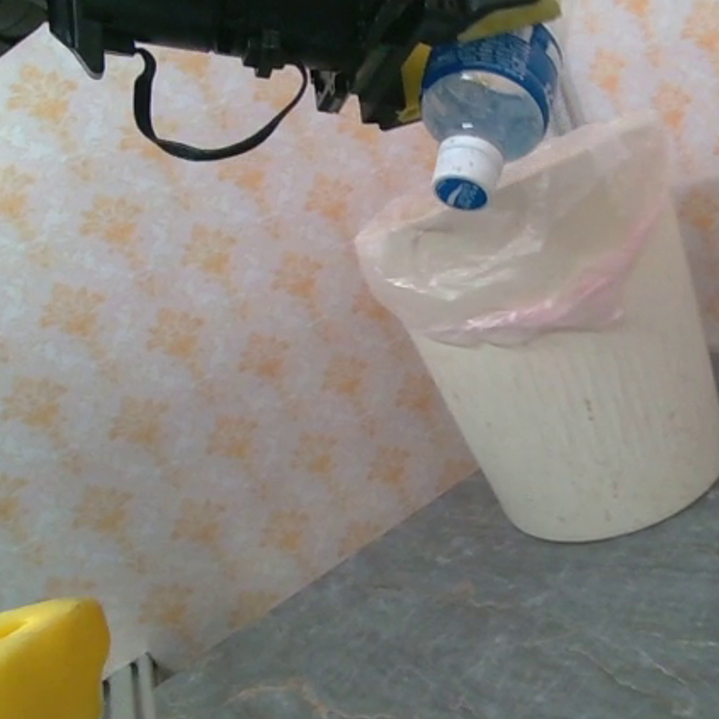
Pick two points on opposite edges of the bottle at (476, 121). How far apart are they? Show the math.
Actual span ≈ 5.7 cm
Endpoints: (429, 129), (551, 110)
Span in the image = √((551 − 429)² + (129 − 110)²) = 123 px
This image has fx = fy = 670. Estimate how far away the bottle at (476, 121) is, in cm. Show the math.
Distance from the camera = focal length × actual span ÷ span in the image = 670 × 5.7 ÷ 123 = 31.0 cm
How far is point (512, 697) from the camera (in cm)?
43.9
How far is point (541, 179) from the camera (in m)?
0.428
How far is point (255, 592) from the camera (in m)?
0.739
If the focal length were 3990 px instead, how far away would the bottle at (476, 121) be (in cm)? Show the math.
Distance from the camera = focal length × actual span ÷ span in the image = 3990 × 5.7 ÷ 123 = 184.9 cm
